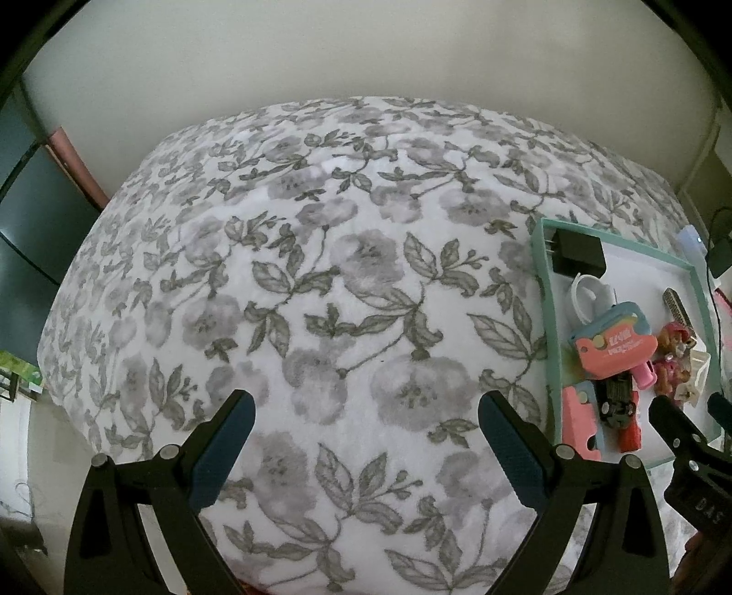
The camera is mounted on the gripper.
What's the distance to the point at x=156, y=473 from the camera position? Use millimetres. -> 53
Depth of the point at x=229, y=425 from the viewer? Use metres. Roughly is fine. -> 0.09
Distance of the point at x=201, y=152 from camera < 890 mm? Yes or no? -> yes
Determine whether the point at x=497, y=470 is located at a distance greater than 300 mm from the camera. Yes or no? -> no
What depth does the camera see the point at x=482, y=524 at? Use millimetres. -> 149
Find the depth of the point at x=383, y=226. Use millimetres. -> 267
